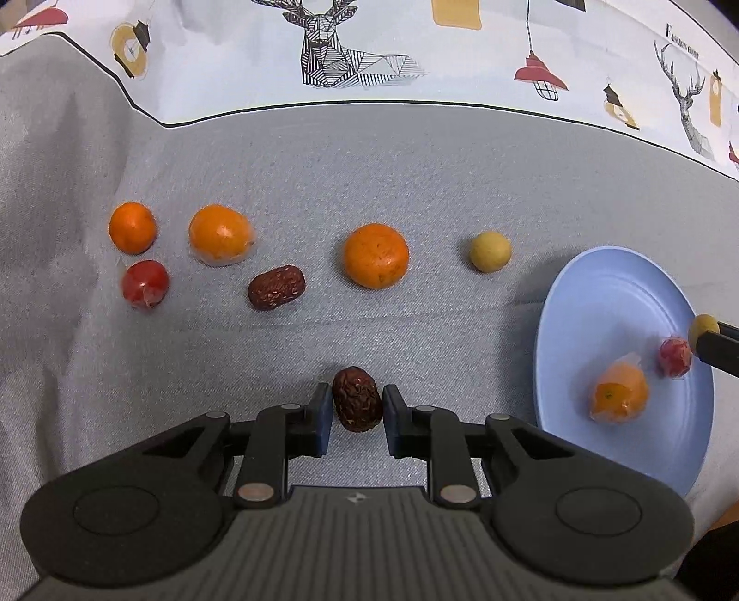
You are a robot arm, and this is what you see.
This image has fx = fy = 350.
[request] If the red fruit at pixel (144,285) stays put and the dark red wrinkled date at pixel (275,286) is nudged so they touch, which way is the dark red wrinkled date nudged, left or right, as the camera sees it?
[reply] left
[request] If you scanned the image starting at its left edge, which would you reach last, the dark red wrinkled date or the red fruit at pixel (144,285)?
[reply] the dark red wrinkled date
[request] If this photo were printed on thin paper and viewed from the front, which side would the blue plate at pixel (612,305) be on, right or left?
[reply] right
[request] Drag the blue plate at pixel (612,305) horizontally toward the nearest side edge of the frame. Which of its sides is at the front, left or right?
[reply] right
